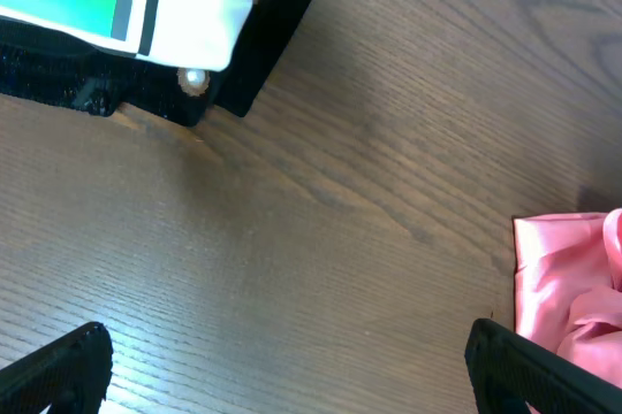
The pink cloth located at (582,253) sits 36.0 cm from the gripper's fingertips.
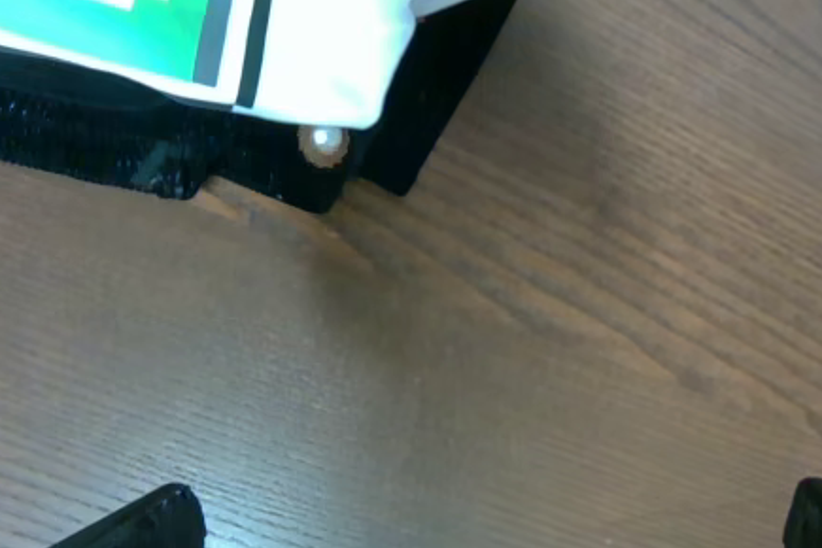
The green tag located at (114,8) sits 19.0 cm from the gripper's fingertips.
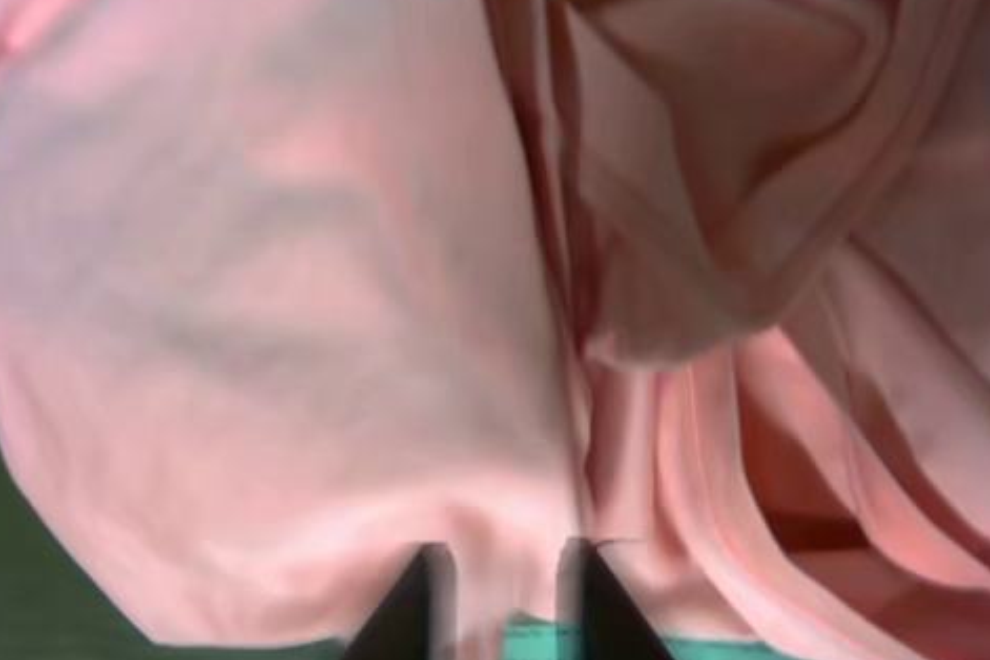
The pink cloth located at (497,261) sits 10.4 cm from the gripper's fingertips.
